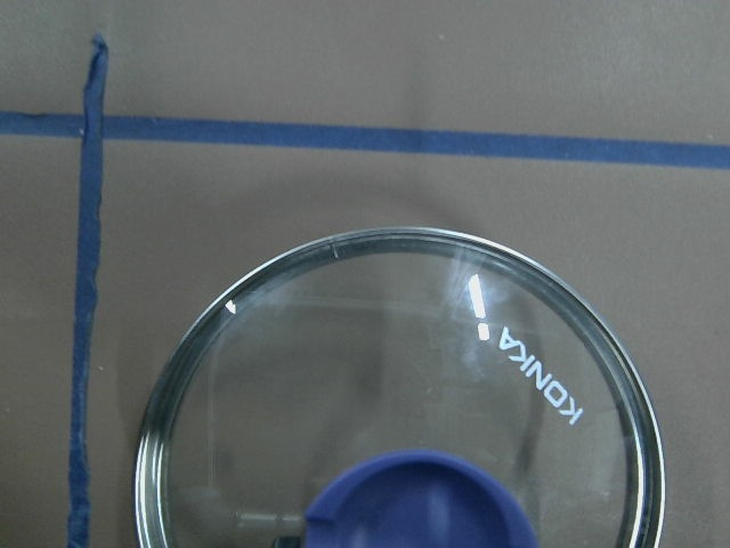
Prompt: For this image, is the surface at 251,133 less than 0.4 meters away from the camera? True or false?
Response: true

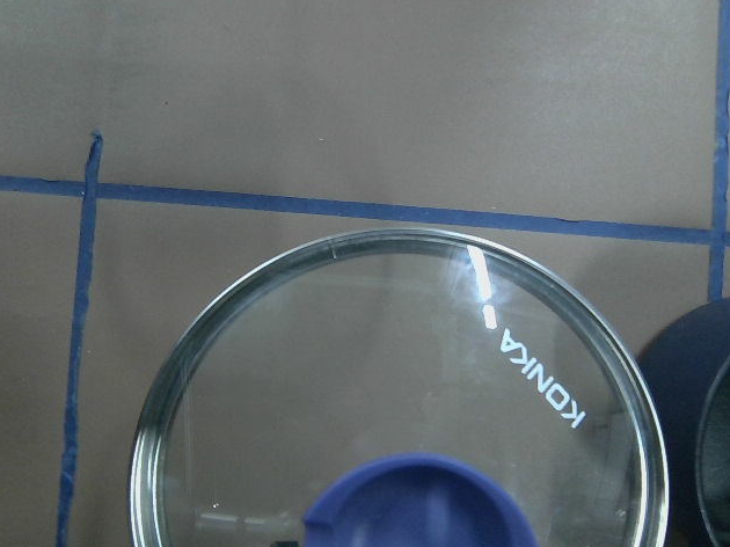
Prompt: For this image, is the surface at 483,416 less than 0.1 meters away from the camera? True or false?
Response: false

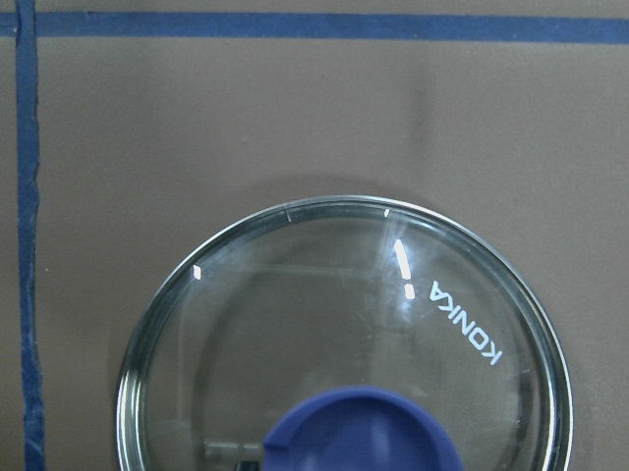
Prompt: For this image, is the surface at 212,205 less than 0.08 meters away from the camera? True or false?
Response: false

